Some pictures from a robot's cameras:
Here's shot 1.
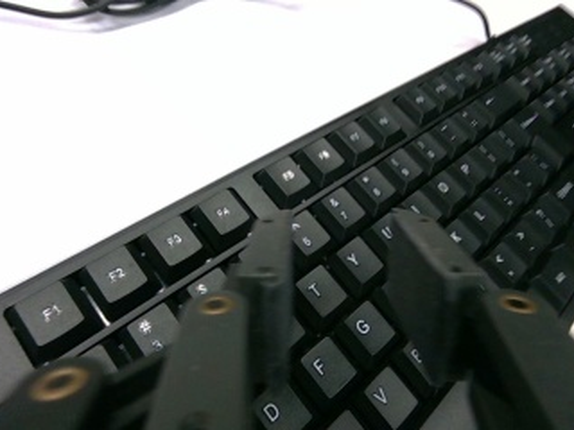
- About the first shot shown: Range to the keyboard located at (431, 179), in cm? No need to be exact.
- Roughly 17 cm.
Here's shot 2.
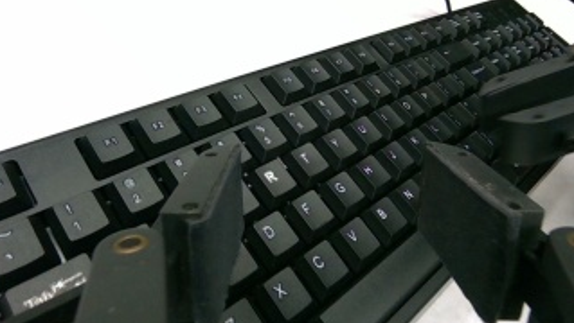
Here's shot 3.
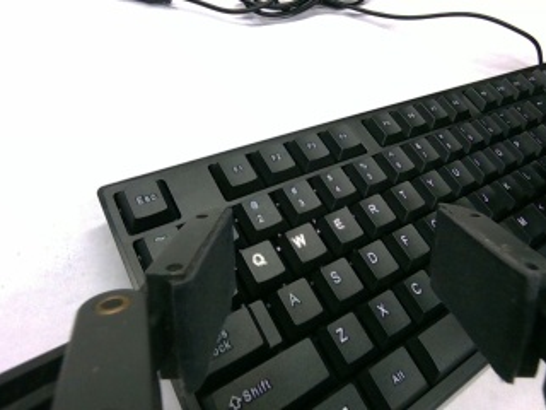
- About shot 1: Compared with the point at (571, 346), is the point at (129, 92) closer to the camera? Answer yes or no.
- no
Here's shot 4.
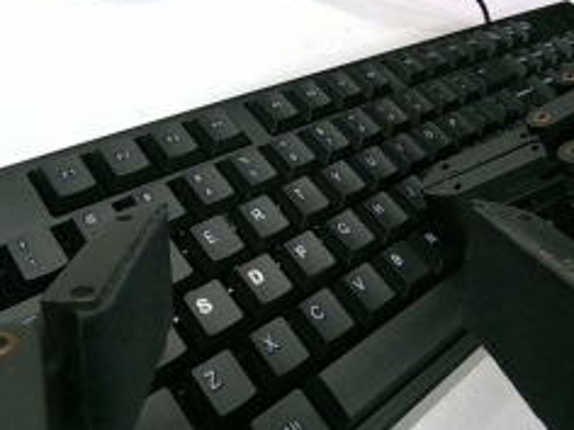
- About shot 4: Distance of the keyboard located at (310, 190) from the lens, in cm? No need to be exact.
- Maybe 19 cm.
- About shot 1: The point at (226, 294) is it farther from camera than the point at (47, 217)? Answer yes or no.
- no
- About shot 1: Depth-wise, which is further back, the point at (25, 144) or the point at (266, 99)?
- The point at (266, 99) sits farther back.
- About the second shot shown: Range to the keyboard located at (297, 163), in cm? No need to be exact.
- 16 cm.
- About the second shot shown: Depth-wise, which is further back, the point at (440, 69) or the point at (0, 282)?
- I think the point at (440, 69).
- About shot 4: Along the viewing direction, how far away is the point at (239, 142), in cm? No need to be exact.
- About 19 cm from the camera.
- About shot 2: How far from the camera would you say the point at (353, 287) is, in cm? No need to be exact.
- The point at (353, 287) sits about 14 cm away.
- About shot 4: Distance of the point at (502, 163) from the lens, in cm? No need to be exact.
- Depth: 18 cm.
